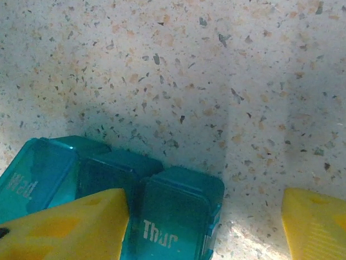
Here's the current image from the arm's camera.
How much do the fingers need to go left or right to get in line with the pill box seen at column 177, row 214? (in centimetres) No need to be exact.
left by 1 cm
